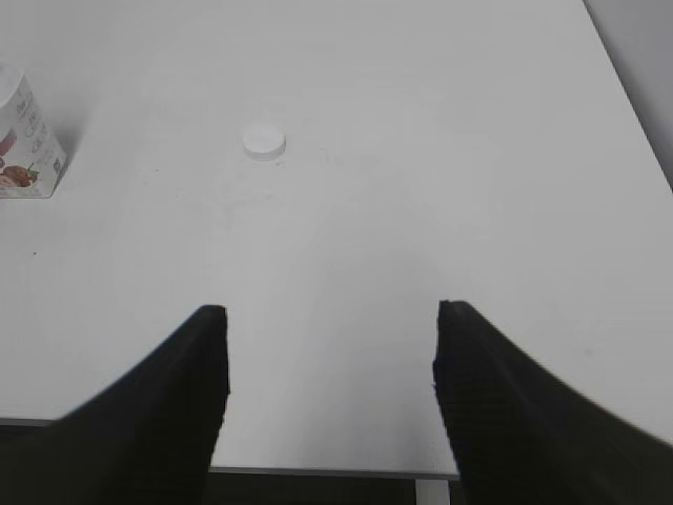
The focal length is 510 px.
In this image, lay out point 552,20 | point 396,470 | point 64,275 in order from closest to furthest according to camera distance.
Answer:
point 396,470
point 64,275
point 552,20

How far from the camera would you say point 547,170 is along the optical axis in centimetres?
46.6

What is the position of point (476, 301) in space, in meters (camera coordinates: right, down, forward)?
(0.103, 0.051, 0.385)

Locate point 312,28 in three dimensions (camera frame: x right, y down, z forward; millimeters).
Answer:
(-30, -230, 584)

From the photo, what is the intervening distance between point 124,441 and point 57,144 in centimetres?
43.4

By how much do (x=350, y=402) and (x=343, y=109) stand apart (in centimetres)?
28.6

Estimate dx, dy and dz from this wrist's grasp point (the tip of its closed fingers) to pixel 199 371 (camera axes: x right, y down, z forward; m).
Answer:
(-0.025, 0.000, -0.025)

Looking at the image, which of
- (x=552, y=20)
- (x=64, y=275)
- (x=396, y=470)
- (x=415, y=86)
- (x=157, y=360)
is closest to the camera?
(x=157, y=360)

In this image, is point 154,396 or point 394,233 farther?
point 394,233

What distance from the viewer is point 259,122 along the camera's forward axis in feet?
1.61

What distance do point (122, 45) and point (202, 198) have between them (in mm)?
237

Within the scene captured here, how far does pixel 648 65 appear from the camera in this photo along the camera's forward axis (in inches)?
21.14

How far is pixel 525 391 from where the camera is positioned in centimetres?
8.1

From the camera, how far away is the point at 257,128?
48.4 centimetres

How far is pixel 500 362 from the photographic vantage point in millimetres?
90

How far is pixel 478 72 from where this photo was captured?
0.55 metres

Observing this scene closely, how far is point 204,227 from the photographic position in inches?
16.34

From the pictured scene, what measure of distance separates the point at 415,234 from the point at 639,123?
0.878 ft

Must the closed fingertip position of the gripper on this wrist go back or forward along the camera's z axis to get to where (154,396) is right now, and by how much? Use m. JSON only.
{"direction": "back", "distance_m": 0.040}

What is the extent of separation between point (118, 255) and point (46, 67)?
0.26m

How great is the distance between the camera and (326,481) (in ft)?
1.03

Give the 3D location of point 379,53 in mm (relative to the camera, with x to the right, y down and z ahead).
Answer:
(43, -195, 562)

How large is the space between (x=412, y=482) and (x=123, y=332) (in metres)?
0.21

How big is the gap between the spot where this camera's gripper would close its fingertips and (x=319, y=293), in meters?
0.26

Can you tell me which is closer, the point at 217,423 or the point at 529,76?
the point at 217,423

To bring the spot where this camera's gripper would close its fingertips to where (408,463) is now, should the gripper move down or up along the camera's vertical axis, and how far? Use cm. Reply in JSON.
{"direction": "down", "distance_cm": 11.5}

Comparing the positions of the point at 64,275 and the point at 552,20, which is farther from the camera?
the point at 552,20
